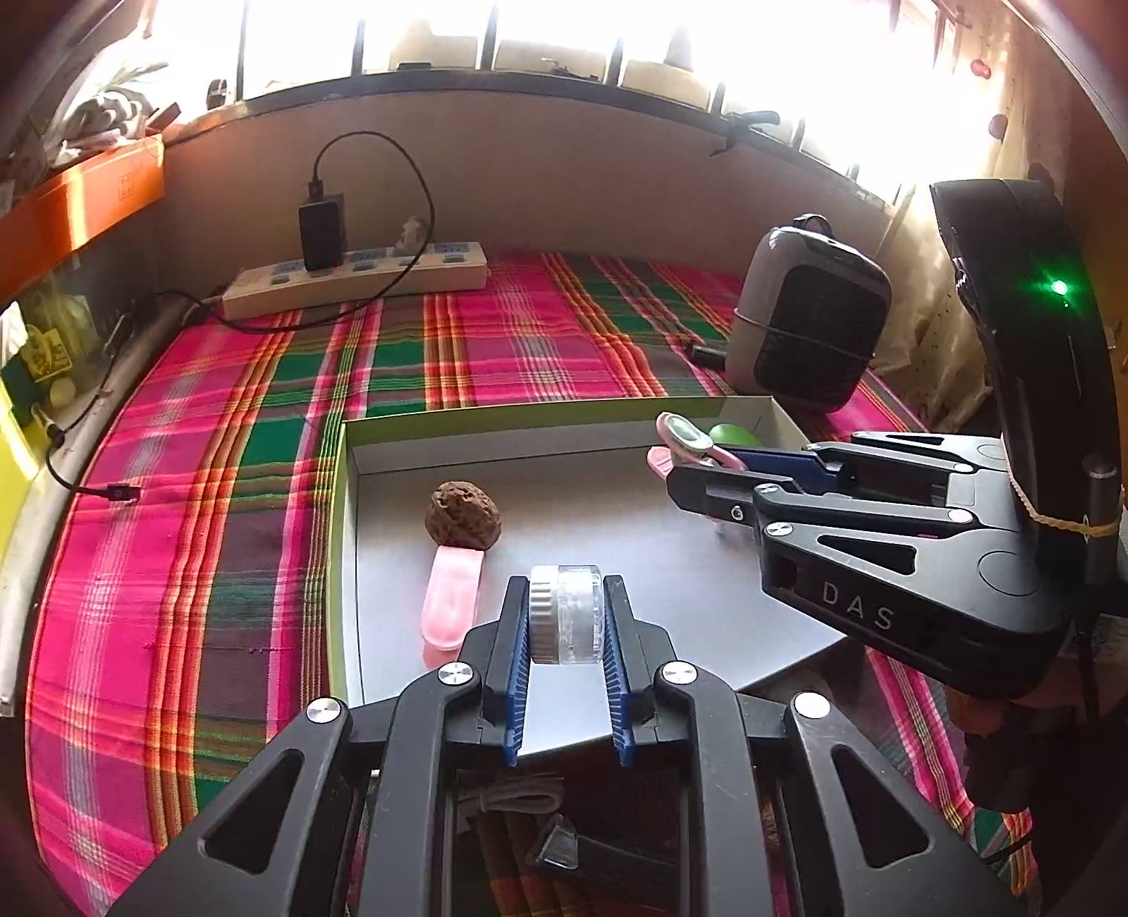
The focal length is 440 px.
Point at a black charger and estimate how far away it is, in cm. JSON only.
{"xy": [321, 234], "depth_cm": 29.8}
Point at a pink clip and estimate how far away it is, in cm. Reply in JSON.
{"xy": [451, 600], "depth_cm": 14.2}
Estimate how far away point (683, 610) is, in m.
0.18
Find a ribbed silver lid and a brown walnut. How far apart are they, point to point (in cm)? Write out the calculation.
Ribbed silver lid: at (546, 615), depth ≈ 10.3 cm
Brown walnut: at (462, 516), depth ≈ 16.6 cm
Difference across the image ≈ 4.0 cm
Depth difference = 16.6 - 10.3 = 6.3 cm
Total distance = √(difference across the image² + depth difference²) = √(4.0² + 6.3²) = 7.5 cm
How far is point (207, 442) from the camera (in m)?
0.20
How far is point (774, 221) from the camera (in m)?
0.48
